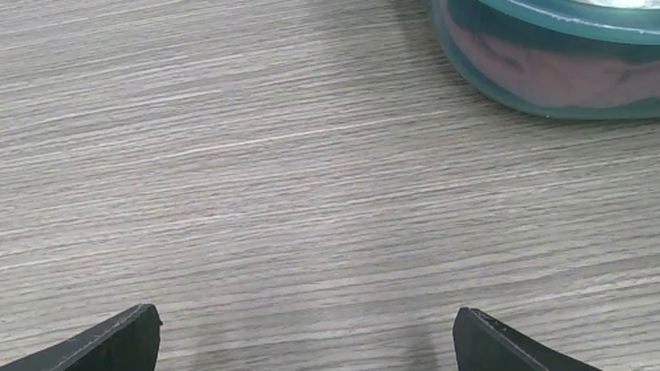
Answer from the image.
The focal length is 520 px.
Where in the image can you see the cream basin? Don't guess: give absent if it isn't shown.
absent

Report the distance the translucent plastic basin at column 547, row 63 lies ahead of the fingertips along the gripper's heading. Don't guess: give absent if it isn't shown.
roughly 7.6 cm

